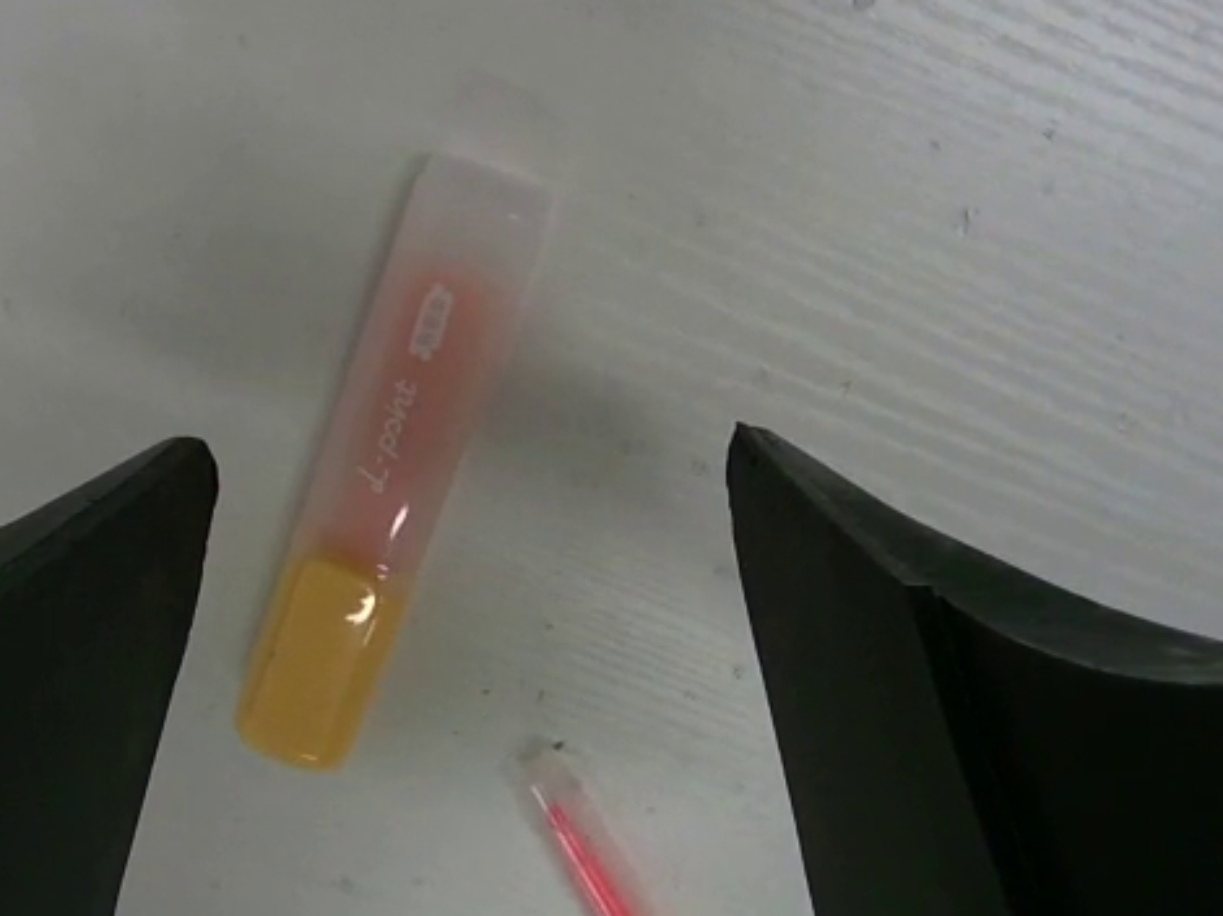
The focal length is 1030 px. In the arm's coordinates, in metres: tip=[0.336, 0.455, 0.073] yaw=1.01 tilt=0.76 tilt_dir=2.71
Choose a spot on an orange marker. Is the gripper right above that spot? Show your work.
Orange marker: at (438, 329)
Going straight down, the gripper lands at: (501, 406)
Offset right in the image ≈ -0.011 m
Offset up in the image ≈ 0.013 m
Image right, in the arm's axes = (cos(yaw), sin(yaw)) = (cos(1.01), sin(1.01)) = (0.532, 0.847)
Image up, in the arm's axes = (-sin(yaw), cos(yaw)) = (-0.847, 0.532)
Move = offset right × image right + offset up × image up = -0.011 × (0.532, 0.847) + 0.013 × (-0.847, 0.532) = (-0.017, -0.002) m
Target = tip + move = (0.336, 0.455) + (-0.017, -0.002) = (0.319, 0.453) m
Length of the move = √((-0.017)² + (-0.002)²) = 0.017 m
Lined up (within 0.02 m)? 0.017 < 0.02, so yes
